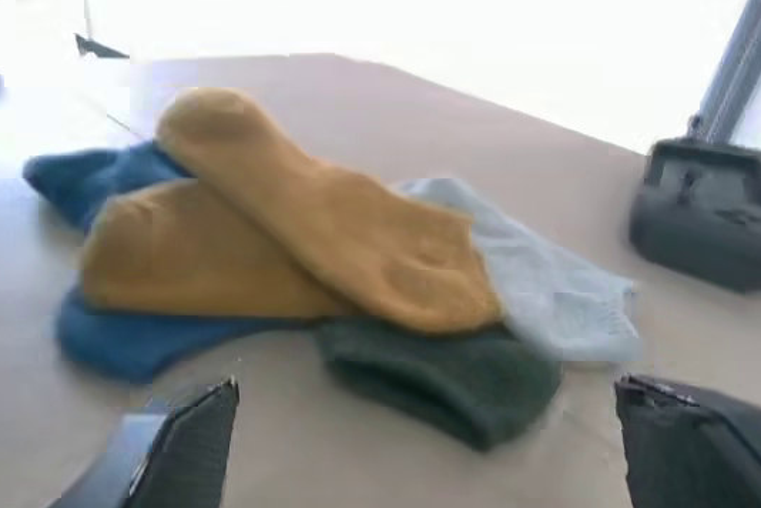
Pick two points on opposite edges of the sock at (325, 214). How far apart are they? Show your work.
Actual span: about 17.4 cm
Edge pixels: (160, 123), (499, 311)
Span in pixels = sqrt((499 - 160)^2 + (311 - 123)^2) = 388 px
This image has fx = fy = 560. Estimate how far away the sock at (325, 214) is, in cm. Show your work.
Distance = focal length * actual span / span in pixels = 560 * 17.4 / 388 = 25.1 cm
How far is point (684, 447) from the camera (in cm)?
7.6
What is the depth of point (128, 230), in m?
0.22
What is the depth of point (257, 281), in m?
0.22
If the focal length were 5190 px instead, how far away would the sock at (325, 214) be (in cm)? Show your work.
Distance = focal length * actual span / span in pixels = 5190 * 17.4 / 388 = 232.7 cm
